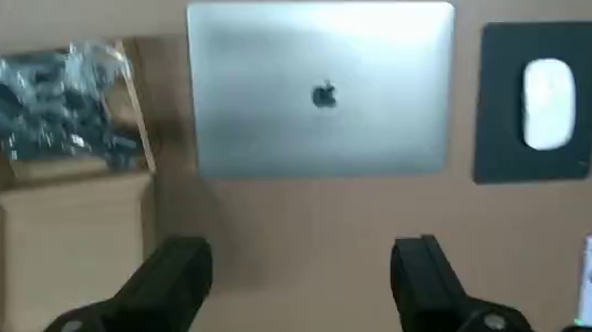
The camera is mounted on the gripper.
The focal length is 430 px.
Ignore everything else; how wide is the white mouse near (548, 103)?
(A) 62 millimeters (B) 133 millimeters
(A) 62 millimeters
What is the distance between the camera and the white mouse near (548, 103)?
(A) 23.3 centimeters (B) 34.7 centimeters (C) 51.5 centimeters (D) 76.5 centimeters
(C) 51.5 centimeters
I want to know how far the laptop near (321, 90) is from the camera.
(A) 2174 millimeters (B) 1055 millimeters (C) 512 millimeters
(C) 512 millimeters
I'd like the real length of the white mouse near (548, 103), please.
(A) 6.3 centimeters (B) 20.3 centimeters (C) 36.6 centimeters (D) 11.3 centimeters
(D) 11.3 centimeters
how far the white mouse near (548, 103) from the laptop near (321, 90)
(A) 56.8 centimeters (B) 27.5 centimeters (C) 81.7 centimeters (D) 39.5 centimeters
(B) 27.5 centimeters
